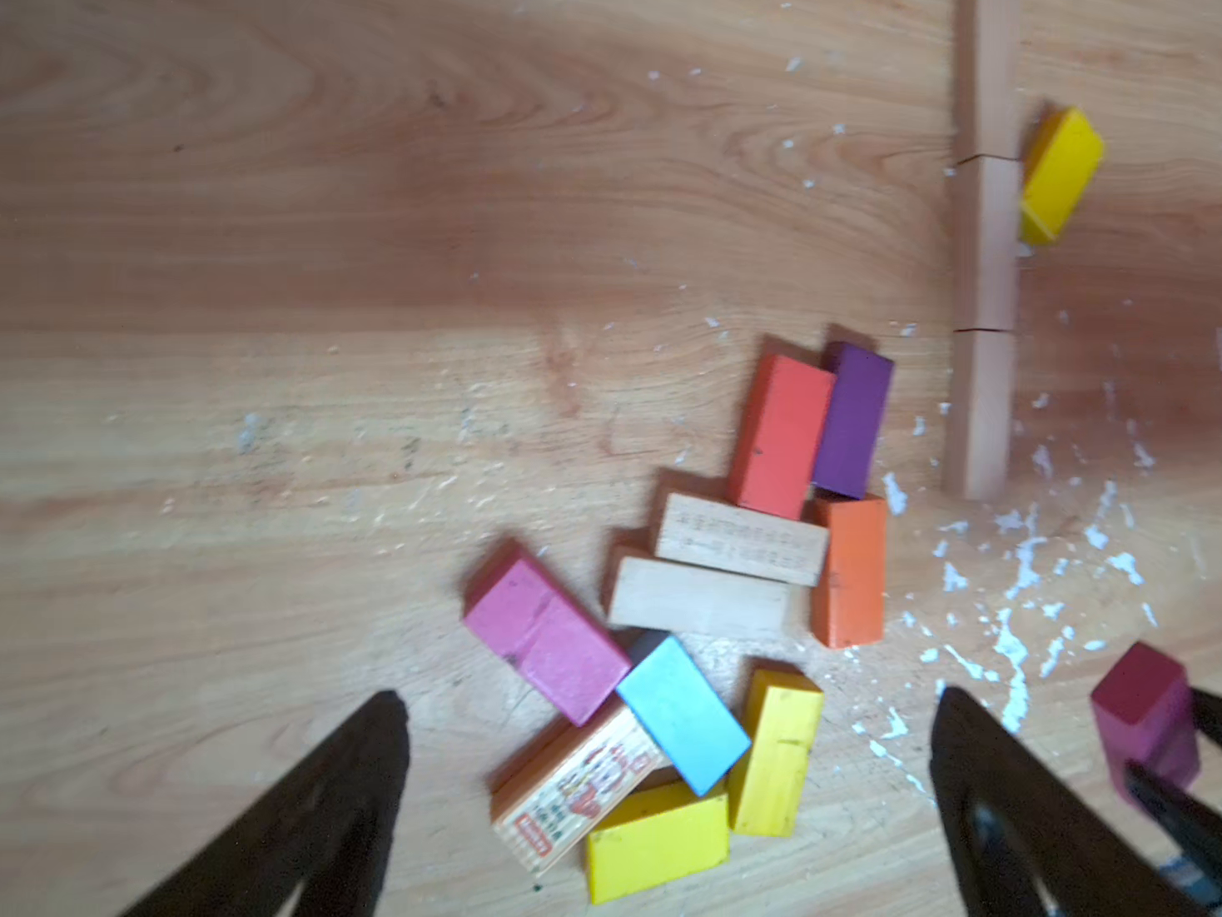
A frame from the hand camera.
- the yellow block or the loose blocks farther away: the yellow block
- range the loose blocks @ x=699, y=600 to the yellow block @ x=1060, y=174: 10 inches
